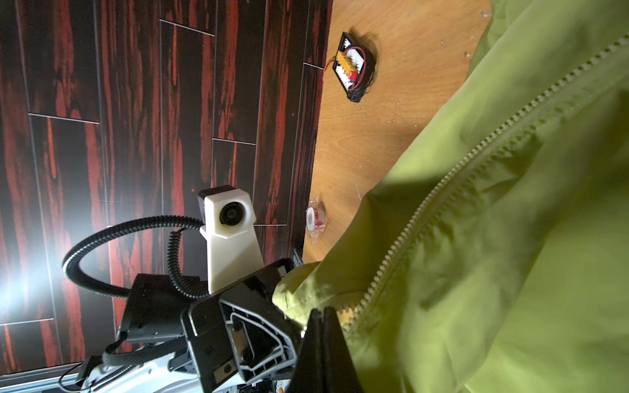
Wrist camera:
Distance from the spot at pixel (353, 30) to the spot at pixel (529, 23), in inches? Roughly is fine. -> ~16 in
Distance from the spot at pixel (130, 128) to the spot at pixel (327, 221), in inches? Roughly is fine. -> ~20 in
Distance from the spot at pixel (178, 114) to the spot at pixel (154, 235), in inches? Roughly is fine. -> ~12 in
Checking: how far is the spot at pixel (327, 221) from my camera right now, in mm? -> ~515 mm
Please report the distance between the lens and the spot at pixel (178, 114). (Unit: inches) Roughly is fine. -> ~21 in
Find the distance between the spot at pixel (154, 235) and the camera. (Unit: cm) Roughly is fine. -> ~58 cm
